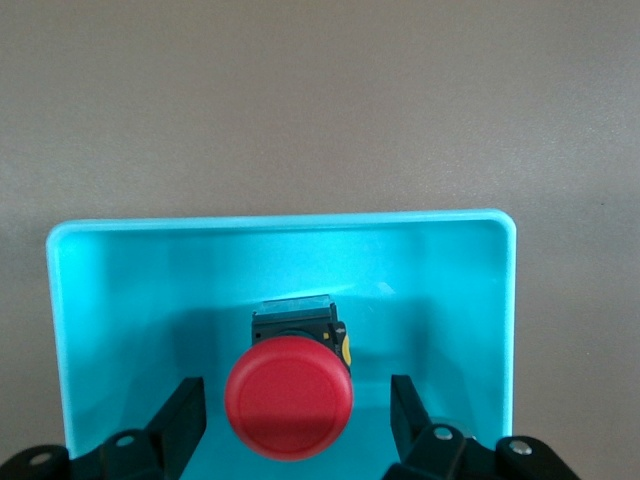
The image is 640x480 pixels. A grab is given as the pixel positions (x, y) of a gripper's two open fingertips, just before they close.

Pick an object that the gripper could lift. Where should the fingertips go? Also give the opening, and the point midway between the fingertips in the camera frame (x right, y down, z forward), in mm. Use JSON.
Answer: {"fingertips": [[292, 184], [293, 251]], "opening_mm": 25, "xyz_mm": [-11, -10, 147]}

